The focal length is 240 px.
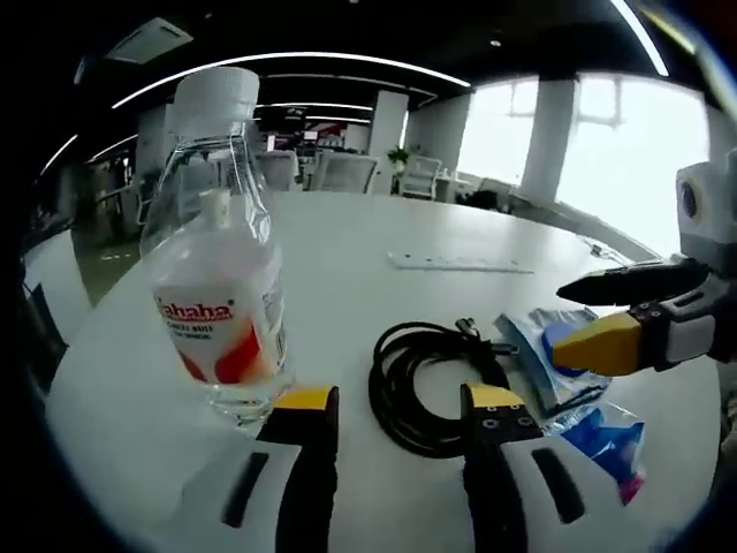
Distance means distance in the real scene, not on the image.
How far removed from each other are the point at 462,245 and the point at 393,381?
0.38 meters

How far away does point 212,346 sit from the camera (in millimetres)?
65

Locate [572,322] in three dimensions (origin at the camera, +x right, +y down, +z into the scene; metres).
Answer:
(0.244, 0.051, 0.262)

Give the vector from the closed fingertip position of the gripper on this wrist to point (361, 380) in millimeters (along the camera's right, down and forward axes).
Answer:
(-21, 20, 44)

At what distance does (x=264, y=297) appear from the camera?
7.5cm

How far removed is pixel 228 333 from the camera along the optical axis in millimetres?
66

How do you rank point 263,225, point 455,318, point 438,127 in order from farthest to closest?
point 438,127, point 455,318, point 263,225

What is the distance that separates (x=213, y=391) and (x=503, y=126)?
407.9 cm

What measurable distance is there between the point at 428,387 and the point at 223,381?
14.0cm

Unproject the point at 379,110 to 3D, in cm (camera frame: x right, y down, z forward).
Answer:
(-29.5, -392.7, 448.5)

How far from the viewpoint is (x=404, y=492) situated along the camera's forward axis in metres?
0.10

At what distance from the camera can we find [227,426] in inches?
4.30

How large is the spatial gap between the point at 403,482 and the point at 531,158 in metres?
3.43

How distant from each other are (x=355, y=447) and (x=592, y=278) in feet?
0.64

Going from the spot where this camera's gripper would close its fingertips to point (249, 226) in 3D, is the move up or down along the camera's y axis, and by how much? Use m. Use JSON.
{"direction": "up", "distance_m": 0.068}

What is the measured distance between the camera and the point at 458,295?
301 mm

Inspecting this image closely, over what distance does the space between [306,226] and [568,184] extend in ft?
9.21

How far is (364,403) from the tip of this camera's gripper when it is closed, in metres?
0.04

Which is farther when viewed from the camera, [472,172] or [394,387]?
[472,172]

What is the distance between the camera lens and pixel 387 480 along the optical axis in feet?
0.34

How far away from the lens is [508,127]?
276.6 cm

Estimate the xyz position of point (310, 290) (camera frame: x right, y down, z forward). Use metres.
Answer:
(-0.091, 0.007, 0.260)

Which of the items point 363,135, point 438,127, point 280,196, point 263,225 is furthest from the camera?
point 363,135

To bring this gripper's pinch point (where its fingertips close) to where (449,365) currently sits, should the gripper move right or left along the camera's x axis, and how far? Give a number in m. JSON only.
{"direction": "right", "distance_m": 0.051}

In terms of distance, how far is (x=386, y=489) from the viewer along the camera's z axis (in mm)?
100

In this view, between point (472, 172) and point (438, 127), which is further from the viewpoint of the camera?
point (438, 127)

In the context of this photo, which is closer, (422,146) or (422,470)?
(422,470)
